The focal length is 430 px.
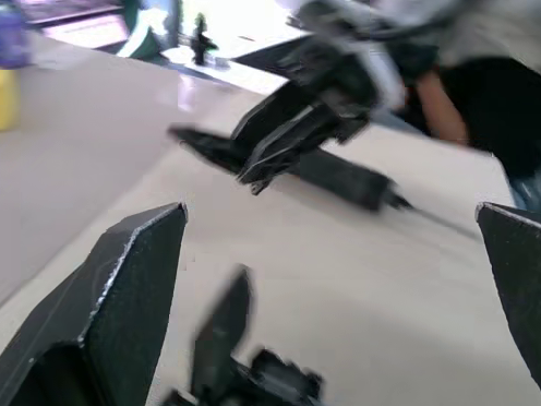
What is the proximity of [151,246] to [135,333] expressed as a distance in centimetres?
1.6

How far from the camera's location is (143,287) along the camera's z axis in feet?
0.253

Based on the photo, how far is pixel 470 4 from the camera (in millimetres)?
249

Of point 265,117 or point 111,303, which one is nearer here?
point 111,303

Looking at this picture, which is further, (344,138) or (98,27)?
(98,27)

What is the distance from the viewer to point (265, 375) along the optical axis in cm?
19.8

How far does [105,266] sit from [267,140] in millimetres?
197

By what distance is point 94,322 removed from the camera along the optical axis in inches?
2.46

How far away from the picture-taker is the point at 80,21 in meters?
0.920

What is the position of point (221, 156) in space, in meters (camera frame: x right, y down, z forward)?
(-0.029, -0.029, 0.266)

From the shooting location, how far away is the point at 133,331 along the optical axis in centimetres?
7.3

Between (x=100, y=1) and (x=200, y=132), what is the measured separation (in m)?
0.877

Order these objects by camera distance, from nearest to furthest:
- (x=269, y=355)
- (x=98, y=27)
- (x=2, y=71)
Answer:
(x=269, y=355) < (x=2, y=71) < (x=98, y=27)

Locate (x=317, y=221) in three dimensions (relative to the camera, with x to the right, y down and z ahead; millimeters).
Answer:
(45, 17, 408)

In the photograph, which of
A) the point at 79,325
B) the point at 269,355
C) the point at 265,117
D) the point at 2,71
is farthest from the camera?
the point at 2,71

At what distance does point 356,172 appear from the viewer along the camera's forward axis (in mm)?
432

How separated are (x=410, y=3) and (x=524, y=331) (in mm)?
223

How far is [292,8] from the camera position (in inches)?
8.87

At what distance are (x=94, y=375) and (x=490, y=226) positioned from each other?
85mm

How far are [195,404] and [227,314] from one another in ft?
0.174

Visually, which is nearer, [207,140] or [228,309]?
[228,309]

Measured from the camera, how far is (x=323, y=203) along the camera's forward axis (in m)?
0.433

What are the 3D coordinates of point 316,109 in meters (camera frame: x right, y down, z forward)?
(0.027, -0.054, 0.248)
